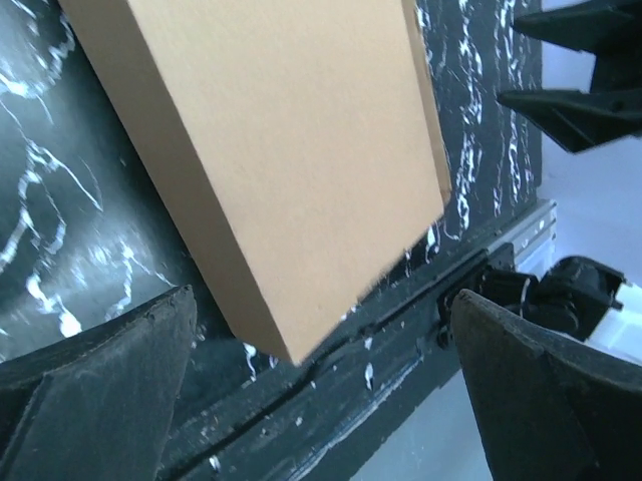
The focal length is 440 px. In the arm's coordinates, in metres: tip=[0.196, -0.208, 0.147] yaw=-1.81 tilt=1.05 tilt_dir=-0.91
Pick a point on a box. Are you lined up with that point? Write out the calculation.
Box: pixel (270, 92)
Where the gripper would land, going straight down: (144, 255)
Error right in the image ≈ 0.037 m
Error up in the image ≈ 0.083 m
Image right, in the arm's axes = (cos(yaw), sin(yaw)) = (cos(-1.81), sin(-1.81)) = (-0.237, -0.972)
Image up, in the arm's axes = (-sin(yaw), cos(yaw)) = (0.972, -0.237)
Move = error right × image right + error up × image up = 0.037 × (-0.237, -0.972) + 0.083 × (0.972, -0.237) = (0.072, -0.056) m
Goal = tip + move = (0.196, -0.208) + (0.072, -0.056) = (0.268, -0.264) m
Distance to move = √(0.072² + (-0.056)²) = 0.091 m
Lined up (within 0.02 m)? 0.091 ≥ 0.02, so no
